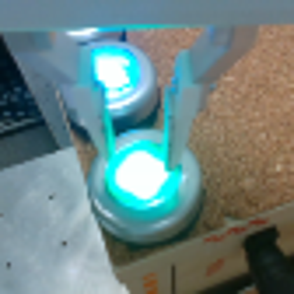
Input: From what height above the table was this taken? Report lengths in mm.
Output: 227
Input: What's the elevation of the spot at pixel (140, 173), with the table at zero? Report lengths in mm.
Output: 40
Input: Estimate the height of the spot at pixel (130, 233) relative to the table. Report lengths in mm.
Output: 25
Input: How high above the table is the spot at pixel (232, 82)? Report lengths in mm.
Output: 0
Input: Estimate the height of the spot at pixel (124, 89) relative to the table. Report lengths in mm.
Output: 41
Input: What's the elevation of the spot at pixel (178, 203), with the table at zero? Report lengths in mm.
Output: 33
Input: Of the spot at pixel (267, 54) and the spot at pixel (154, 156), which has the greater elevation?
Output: spot at pixel (154, 156)
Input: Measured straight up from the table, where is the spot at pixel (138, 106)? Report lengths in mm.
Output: 32
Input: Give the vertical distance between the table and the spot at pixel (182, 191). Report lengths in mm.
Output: 35
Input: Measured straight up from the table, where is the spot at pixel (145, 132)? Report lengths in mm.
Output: 36
